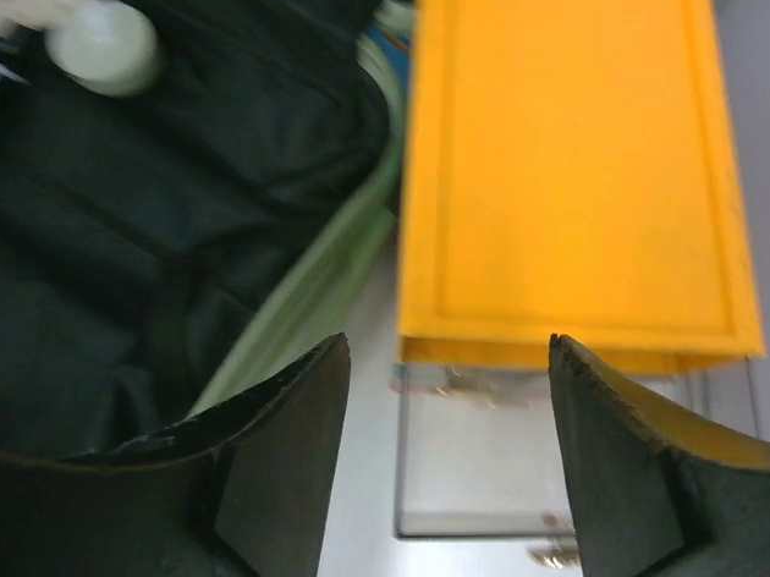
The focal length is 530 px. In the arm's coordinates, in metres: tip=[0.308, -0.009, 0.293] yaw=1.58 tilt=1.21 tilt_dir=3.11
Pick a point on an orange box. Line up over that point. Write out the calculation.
Orange box: pixel (573, 161)
Spot straight below the gripper: (403, 420)
Gap right in the image ≈ 0.068 m
Gap up in the image ≈ 0.104 m
Image right, in the arm's axes = (cos(yaw), sin(yaw)) = (cos(1.58), sin(1.58)) = (-0.009, 1.000)
Image up, in the arm's axes = (-sin(yaw), cos(yaw)) = (-1.000, -0.009)
Move = gap right × image right + gap up × image up = 0.068 × (-0.009, 1.000) + 0.104 × (-1.000, -0.009) = (-0.105, 0.067) m
Target = tip + move = (0.308, -0.009) + (-0.105, 0.067) = (0.203, 0.058) m
Length of the move = √((-0.105)² + 0.067²) = 0.125 m
Already lined up (within 0.02 m)? 0.125 ≥ 0.02, so no
